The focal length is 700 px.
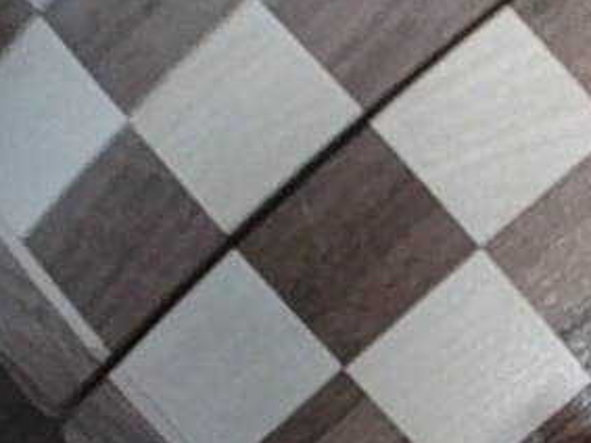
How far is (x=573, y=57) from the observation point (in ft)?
0.357

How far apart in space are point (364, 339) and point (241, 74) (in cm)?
5.0

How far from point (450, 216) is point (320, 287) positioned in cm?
2.4

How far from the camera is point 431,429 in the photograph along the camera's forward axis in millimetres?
114

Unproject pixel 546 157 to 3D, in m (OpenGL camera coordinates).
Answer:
(0.040, 0.011, -0.110)

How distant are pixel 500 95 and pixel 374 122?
0.021 metres

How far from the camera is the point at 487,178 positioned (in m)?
0.112

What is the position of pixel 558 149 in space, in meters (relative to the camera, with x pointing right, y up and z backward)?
(0.043, 0.013, -0.110)

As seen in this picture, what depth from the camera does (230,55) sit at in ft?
0.392

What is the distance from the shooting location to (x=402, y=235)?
0.114 metres

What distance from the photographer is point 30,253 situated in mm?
127

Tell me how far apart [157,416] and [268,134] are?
53 millimetres

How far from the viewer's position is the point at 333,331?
0.383ft

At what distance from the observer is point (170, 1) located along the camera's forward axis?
4.79 inches

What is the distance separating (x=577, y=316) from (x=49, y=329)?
9.5cm

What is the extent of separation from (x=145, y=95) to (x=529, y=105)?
2.58 inches

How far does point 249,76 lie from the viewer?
0.390 ft

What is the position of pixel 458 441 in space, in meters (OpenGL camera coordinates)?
(0.027, -0.037, -0.113)
